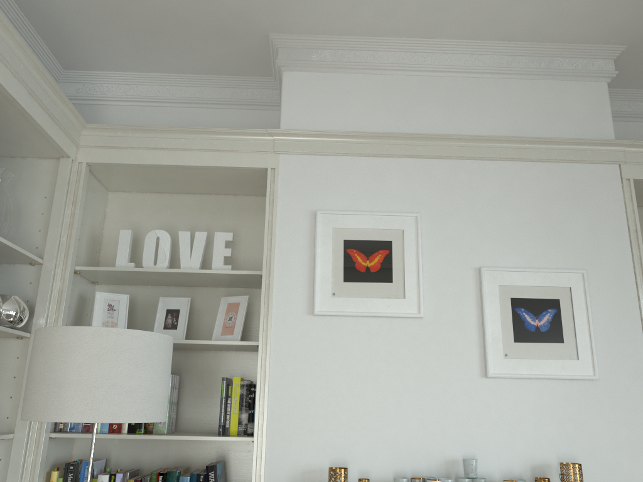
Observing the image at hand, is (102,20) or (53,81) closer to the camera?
(53,81)

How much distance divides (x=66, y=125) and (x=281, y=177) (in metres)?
1.01

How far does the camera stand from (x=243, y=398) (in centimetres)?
252

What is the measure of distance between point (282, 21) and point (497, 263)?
1.57m

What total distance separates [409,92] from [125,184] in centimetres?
156

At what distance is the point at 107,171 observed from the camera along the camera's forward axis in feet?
9.12

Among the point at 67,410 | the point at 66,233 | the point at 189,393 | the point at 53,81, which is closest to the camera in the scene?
the point at 67,410

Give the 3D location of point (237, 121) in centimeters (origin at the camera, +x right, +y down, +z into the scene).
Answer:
(-48, -69, 321)

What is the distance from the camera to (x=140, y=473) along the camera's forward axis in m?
2.65

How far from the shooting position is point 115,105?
3215 mm

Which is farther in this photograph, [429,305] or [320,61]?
[320,61]

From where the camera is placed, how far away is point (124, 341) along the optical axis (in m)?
1.66

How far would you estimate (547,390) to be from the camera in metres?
2.44

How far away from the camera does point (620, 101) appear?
129 inches

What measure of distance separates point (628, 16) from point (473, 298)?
1.54 metres

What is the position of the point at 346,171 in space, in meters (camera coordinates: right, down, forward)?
(0.12, -0.34, 2.71)

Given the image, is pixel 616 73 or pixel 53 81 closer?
pixel 53 81

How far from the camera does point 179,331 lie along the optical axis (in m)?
2.66

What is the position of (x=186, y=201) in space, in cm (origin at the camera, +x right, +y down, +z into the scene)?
(-74, -21, 304)

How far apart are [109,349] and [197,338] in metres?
1.22

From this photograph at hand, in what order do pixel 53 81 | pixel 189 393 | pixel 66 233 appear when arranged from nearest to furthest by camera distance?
pixel 53 81 → pixel 66 233 → pixel 189 393

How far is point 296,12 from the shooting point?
268cm

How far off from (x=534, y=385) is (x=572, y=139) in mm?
1202
